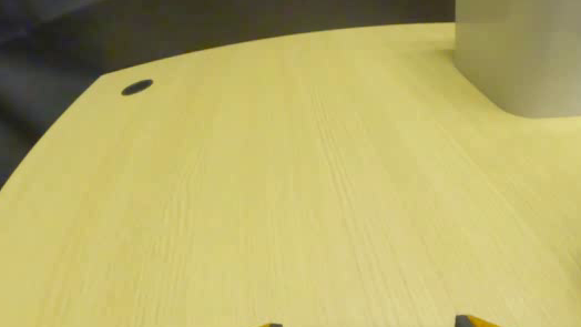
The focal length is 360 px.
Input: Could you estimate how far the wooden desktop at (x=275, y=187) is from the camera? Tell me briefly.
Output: 11.0 inches, roughly.
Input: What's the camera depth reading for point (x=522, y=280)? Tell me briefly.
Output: Looks like 6.5 inches.
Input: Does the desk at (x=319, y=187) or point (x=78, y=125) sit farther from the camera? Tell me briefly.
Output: Point (x=78, y=125) is deeper.
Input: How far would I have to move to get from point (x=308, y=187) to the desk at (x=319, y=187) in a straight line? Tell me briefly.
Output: It's about 0.3 inches.
